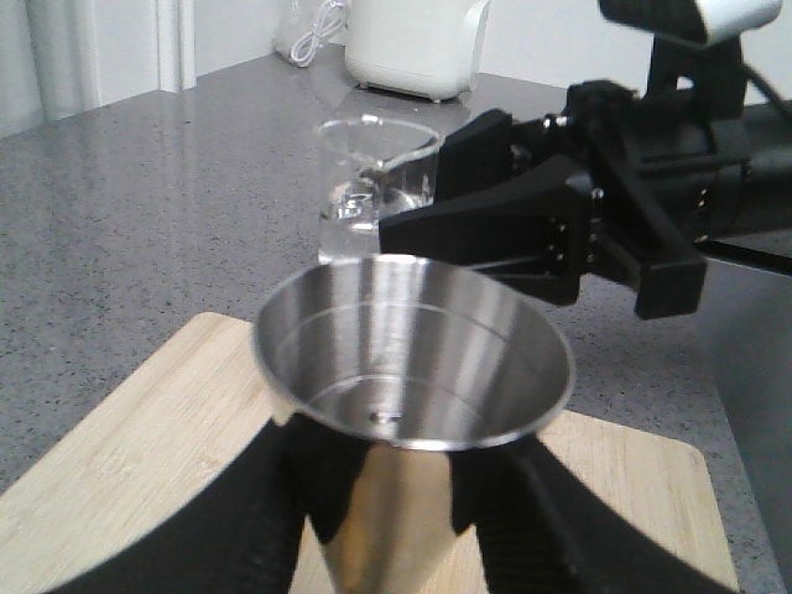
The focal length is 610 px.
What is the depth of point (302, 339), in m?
0.106
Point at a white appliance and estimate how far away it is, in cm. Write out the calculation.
Position in the image: (413, 43)
Endpoints: (345, 51), (480, 51)
Apparent size = 480 - 345 = 135 px
Real size ~ 21.2 cm
Depth = focal length * real size / apparent size = 610 * 21.2 / 135 = 95.8 cm
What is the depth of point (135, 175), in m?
0.553
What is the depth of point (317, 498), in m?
0.093
